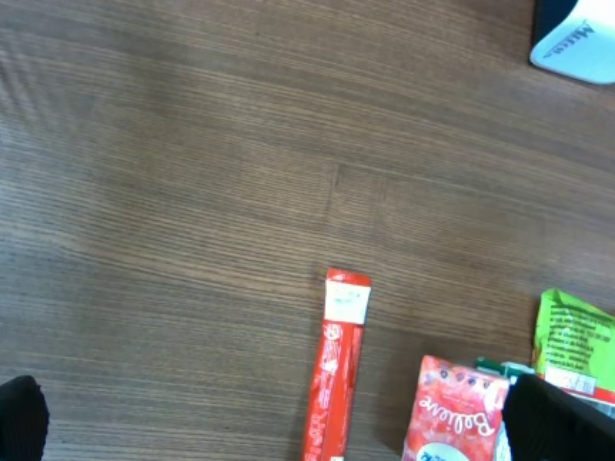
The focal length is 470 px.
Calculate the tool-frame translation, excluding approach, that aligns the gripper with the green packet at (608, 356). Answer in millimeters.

230 right, 142 down

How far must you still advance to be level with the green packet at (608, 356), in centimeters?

17.9

